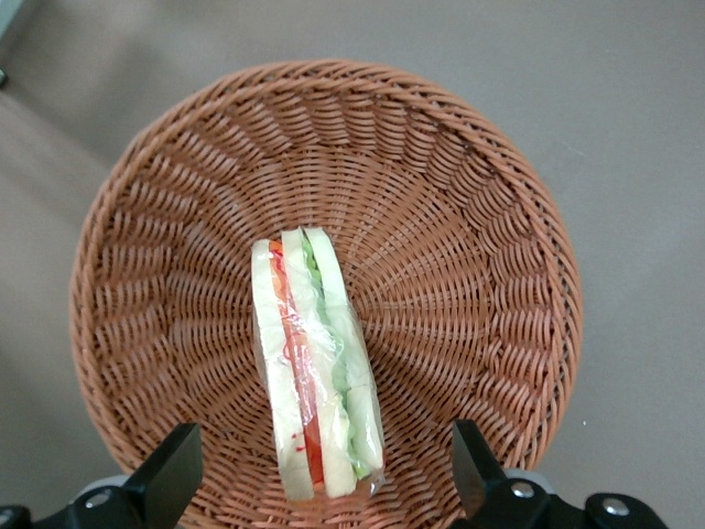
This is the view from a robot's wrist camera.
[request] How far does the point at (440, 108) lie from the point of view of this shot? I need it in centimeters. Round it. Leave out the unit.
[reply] 23
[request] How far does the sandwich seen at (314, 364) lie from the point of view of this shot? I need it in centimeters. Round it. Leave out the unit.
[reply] 20
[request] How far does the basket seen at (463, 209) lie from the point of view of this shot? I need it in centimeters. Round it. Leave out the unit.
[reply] 28
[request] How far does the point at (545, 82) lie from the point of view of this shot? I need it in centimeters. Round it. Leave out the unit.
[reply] 28
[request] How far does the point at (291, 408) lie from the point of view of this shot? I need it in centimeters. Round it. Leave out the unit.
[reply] 19
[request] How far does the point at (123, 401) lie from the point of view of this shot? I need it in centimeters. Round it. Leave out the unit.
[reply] 26
